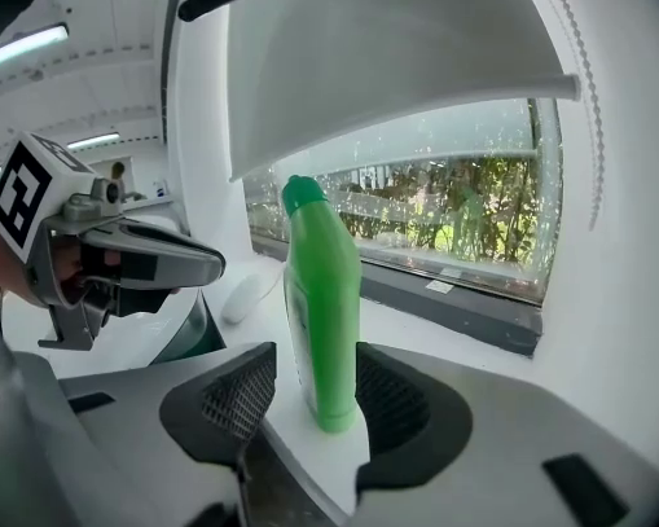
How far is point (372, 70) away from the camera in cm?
16.8

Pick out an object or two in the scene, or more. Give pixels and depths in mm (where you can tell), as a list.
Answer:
- dark window sill (449, 295)
- bottle (323, 303): 118 mm

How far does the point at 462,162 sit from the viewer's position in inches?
15.66

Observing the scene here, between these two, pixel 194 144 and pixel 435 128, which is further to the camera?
pixel 194 144

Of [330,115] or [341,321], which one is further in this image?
[330,115]

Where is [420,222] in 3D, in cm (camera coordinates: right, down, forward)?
(26.0, -11.4, 52.9)

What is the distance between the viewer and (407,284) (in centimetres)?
37.4

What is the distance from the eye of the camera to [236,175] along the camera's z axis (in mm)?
581

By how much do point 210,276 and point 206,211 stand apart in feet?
2.038

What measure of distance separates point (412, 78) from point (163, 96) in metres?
4.629

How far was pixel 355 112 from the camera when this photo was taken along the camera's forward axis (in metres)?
0.206

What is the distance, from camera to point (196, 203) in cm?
58.8

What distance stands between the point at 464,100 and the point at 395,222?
0.471 metres

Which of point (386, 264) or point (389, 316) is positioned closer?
point (389, 316)

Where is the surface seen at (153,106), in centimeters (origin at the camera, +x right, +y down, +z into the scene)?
(-369.2, -329.5, 238.7)

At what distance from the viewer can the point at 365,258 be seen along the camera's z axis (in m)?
0.505

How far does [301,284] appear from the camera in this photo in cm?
12.1

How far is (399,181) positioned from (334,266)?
0.526 meters
